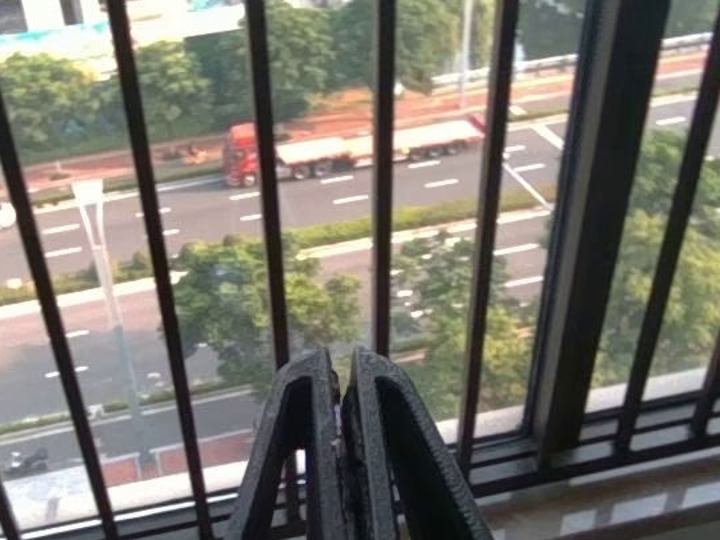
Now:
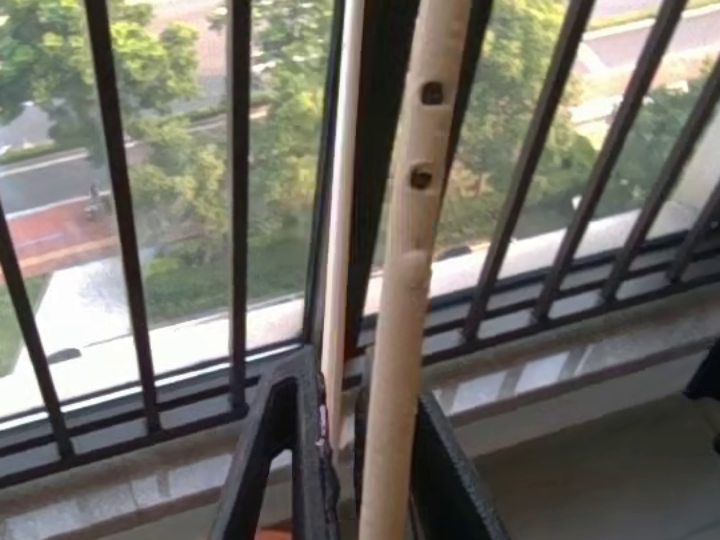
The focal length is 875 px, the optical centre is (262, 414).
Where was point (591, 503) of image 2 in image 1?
out of view
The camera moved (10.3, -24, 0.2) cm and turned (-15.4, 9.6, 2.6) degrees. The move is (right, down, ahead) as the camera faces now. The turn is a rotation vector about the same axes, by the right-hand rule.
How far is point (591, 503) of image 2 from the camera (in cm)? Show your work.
Match in image 1: out of view, so can't triangulate
Depth ≈ 156.9 cm
